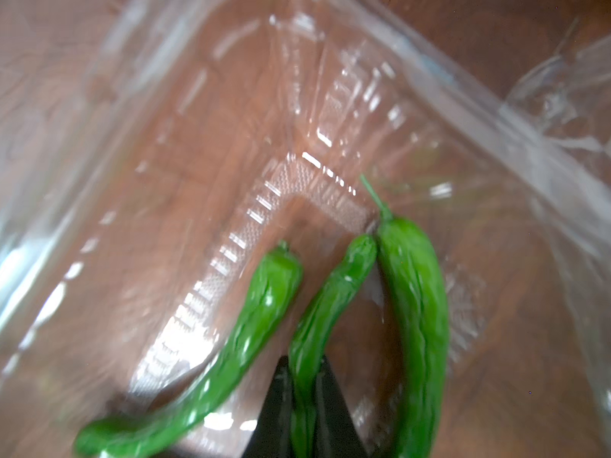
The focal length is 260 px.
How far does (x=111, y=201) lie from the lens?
9.3 cm

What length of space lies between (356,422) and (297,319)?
0.044 meters

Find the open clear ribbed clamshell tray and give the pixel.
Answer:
(228, 254)

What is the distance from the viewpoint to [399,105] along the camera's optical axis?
92mm

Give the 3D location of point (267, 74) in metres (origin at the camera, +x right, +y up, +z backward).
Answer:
(-0.014, 0.051, -0.091)

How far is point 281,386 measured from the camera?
0.078 meters

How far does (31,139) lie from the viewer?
0.091m

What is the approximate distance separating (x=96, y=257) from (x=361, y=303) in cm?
9.8

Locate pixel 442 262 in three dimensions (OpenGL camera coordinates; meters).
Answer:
(0.051, -0.012, -0.096)

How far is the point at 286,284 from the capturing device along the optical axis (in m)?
0.089

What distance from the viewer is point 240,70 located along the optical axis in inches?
3.57

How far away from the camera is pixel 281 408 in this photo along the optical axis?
7.0cm

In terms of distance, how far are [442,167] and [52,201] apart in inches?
5.56

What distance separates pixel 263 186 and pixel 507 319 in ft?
0.342

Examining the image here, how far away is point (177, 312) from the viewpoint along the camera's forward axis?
0.314 ft
